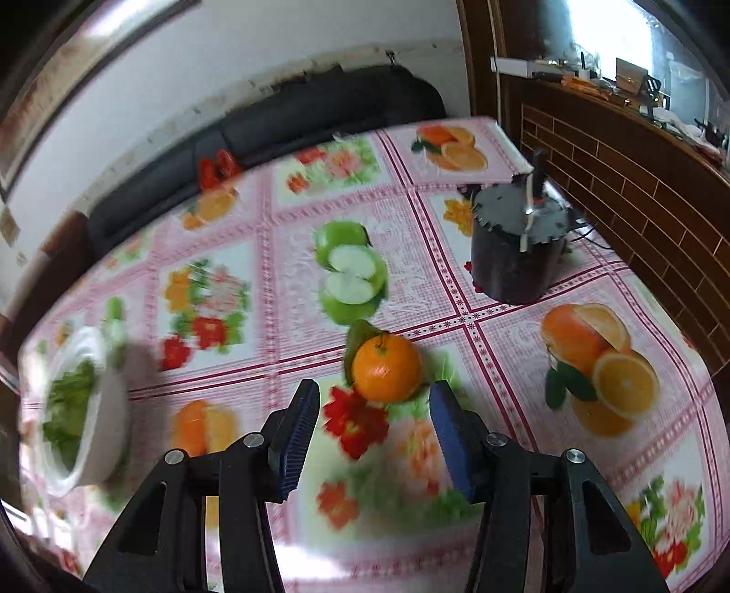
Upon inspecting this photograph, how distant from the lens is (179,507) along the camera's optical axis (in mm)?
45

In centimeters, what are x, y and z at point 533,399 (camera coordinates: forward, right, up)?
(11.8, 7.9, -4.3)

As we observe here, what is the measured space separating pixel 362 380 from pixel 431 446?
46 millimetres

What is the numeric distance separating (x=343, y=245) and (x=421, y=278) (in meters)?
0.06

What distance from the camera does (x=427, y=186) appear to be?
0.21m

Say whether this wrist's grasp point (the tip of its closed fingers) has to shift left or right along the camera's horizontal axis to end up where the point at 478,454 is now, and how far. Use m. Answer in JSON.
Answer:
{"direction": "right", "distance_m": 0.029}

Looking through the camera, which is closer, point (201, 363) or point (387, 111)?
point (201, 363)

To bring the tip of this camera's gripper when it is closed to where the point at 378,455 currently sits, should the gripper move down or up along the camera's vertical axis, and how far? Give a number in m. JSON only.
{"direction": "down", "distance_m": 0.031}

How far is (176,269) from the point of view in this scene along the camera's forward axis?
0.20 metres

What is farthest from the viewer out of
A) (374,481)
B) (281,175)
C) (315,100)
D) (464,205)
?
(315,100)

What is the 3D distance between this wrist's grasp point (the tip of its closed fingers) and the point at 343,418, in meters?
0.03

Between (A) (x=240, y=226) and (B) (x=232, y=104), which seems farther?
(B) (x=232, y=104)

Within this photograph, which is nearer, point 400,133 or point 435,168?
point 435,168

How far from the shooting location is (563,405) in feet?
0.36

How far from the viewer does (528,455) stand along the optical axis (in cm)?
6.5

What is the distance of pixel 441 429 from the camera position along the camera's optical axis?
9.5 centimetres

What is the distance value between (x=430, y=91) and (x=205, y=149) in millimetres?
977

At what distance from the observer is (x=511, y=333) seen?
146 millimetres

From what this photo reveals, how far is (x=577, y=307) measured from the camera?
142mm

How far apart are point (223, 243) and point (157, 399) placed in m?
0.14

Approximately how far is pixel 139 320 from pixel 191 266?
76 mm

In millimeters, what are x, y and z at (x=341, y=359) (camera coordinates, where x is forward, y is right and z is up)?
(161, -18, -26)

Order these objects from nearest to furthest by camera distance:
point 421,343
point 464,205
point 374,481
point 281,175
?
point 374,481 < point 421,343 < point 464,205 < point 281,175

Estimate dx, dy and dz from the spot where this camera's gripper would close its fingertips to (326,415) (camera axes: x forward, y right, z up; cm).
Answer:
(1.2, -2.6, -1.7)

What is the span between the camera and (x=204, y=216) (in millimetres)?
219

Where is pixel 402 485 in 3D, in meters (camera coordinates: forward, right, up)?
(0.110, 0.013, -0.078)

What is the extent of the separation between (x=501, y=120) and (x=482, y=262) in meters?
1.13
